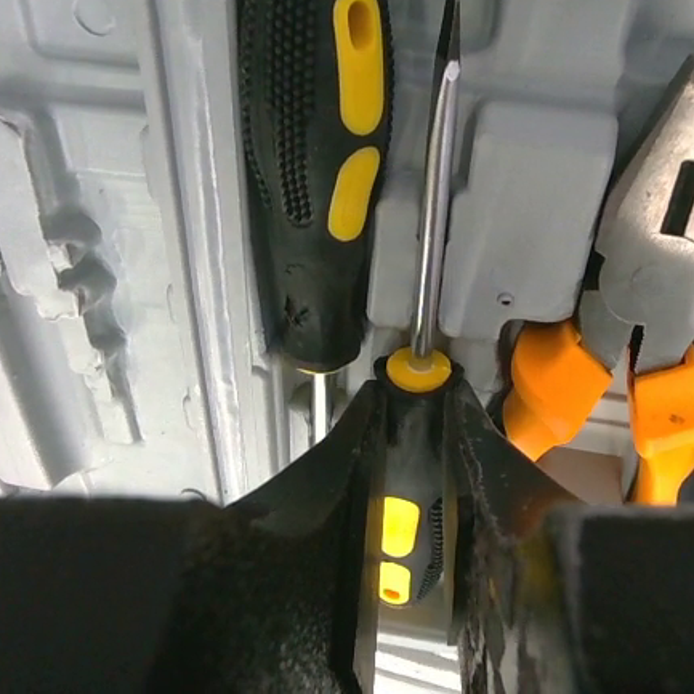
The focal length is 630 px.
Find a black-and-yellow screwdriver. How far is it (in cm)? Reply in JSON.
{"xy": [318, 56], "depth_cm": 8.6}
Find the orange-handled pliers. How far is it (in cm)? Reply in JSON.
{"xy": [665, 229], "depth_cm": 10.4}
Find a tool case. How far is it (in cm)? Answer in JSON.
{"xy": [82, 342], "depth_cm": 13.7}
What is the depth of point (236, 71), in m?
0.093
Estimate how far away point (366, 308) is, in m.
0.121
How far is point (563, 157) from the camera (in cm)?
10.0
